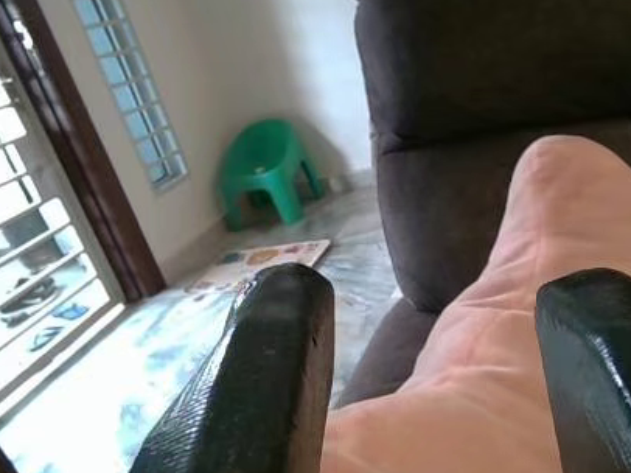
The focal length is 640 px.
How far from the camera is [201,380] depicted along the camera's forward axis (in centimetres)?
7.1

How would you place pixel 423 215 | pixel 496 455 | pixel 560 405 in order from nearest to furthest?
pixel 560 405 → pixel 496 455 → pixel 423 215

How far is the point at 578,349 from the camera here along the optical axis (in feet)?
0.26

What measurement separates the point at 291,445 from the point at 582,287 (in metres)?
0.05

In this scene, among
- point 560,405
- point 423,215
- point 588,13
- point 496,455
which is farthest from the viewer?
point 423,215

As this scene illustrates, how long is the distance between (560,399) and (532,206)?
305 mm

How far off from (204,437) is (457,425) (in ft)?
0.51

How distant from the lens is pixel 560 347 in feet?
0.29

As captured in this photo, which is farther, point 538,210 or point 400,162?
point 400,162

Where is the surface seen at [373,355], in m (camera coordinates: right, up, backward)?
(0.061, -0.124, -0.652)

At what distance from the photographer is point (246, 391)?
6.6 centimetres

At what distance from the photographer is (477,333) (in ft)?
0.91

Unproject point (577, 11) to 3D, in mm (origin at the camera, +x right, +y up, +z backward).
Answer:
(234, 202, -541)

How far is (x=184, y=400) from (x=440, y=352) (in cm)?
23.1

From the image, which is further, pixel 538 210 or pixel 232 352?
pixel 538 210

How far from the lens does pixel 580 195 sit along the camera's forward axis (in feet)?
1.20

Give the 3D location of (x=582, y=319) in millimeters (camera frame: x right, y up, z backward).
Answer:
(36, -11, -80)

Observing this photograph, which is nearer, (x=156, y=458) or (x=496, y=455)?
(x=156, y=458)

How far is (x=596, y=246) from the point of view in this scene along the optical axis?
0.33 m

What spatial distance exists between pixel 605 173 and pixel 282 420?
0.37m

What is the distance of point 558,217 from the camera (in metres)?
0.36

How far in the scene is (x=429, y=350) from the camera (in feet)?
1.00

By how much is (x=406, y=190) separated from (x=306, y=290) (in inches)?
23.04
